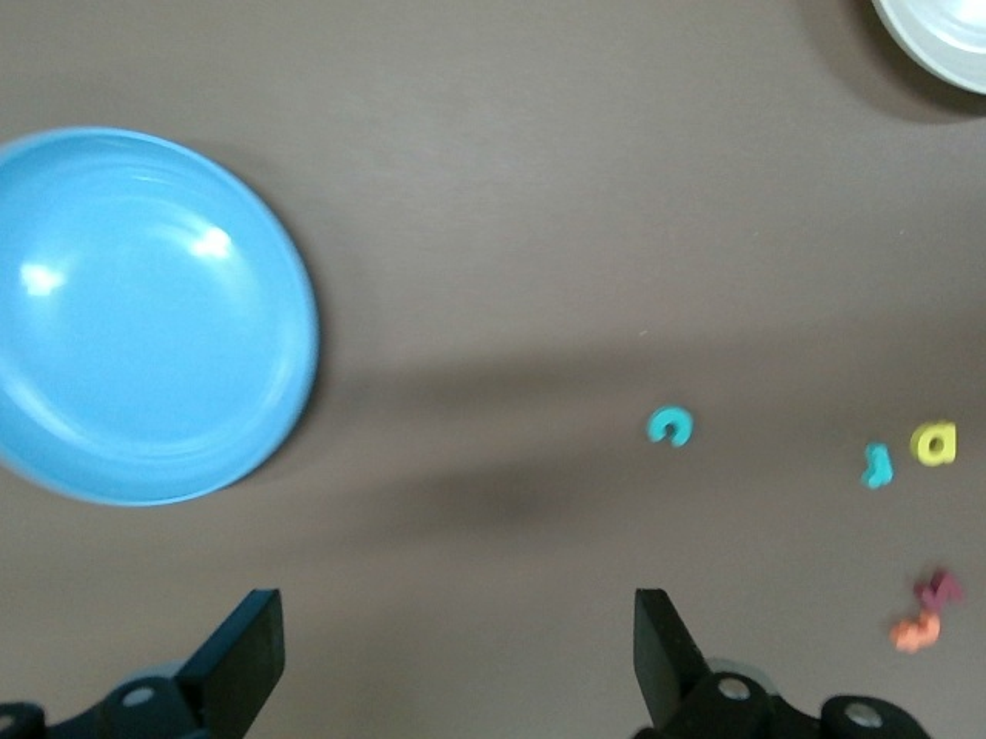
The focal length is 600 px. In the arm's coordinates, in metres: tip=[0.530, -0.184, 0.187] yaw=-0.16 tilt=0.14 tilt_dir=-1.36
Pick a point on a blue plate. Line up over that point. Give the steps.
Blue plate: at (159, 322)
Going straight down, the gripper lands at: (463, 410)
Gap right in the picture ≈ -0.168 m
Gap up in the picture ≈ 0.057 m
Picture right, in the arm's axes = (cos(yaw), sin(yaw)) = (cos(-0.16), sin(-0.16)) = (0.987, -0.159)
Picture up, in the arm's axes = (-sin(yaw), cos(yaw)) = (0.159, 0.987)
Move = gap right × picture right + gap up × picture up = -0.168 × (0.987, -0.159) + 0.057 × (0.159, 0.987) = (-0.157, 0.083) m
Target = tip + move = (0.530, -0.184) + (-0.157, 0.083) = (0.373, -0.101) m
Length of the move = √((-0.157)² + 0.083²) = 0.178 m
Lined up before the move (within 0.02 m)? 0.178 ≥ 0.02, so no
